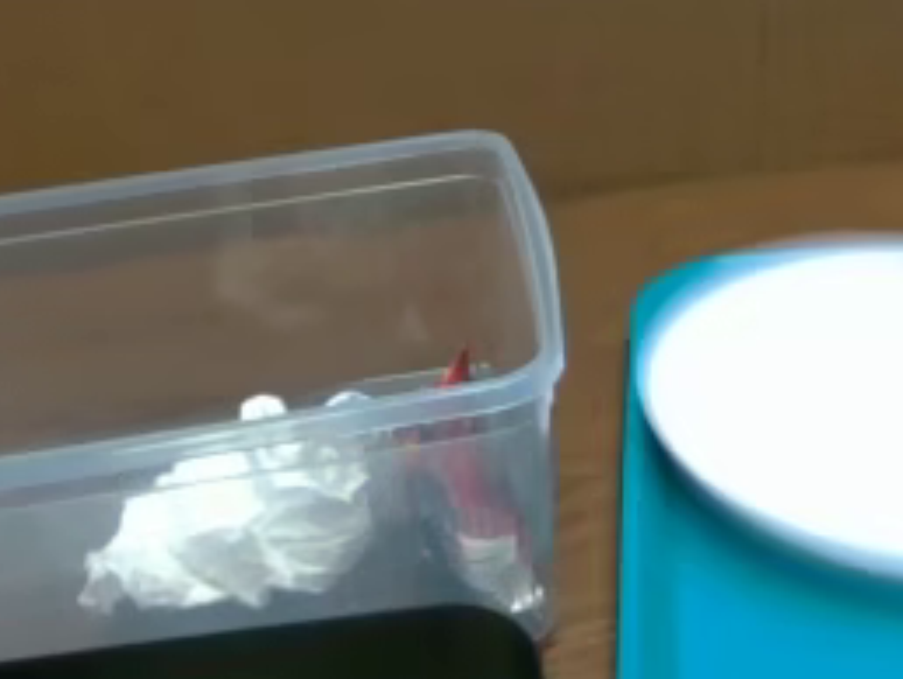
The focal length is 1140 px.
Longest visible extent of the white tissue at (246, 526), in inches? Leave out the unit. 2.5
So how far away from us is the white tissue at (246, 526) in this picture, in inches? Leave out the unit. 11.2
